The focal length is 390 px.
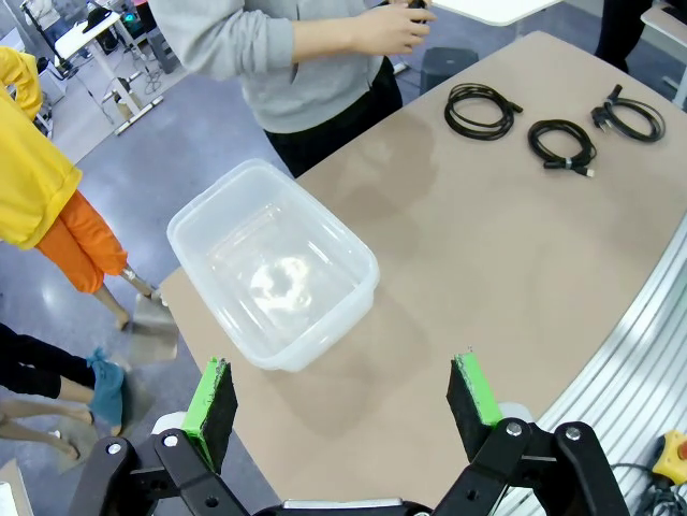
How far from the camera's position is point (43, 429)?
1.597m

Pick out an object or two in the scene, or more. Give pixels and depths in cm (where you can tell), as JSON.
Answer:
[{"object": "clear plastic container", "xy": [275, 269]}, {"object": "coils", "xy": [477, 133], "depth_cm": 71.1}]

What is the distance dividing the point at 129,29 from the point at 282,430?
458.4 cm

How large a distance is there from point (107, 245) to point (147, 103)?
213.6 cm

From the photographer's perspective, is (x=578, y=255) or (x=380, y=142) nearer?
(x=578, y=255)

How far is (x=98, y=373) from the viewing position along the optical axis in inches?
58.28

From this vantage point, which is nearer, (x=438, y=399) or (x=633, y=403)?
(x=438, y=399)

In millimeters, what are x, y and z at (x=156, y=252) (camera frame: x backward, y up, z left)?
(-2035, 78, 1056)

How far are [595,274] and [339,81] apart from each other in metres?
0.622

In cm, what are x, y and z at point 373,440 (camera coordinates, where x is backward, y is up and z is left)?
(-49.0, -23.5, -4.1)

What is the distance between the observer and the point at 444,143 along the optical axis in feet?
2.373

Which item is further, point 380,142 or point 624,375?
point 380,142

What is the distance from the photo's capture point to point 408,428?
48.9 cm

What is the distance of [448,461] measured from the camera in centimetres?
45.5

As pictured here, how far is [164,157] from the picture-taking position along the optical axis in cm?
246.2

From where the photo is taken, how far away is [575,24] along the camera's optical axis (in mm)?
2398

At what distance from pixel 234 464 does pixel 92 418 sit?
85.4 centimetres

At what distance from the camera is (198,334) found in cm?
62.5
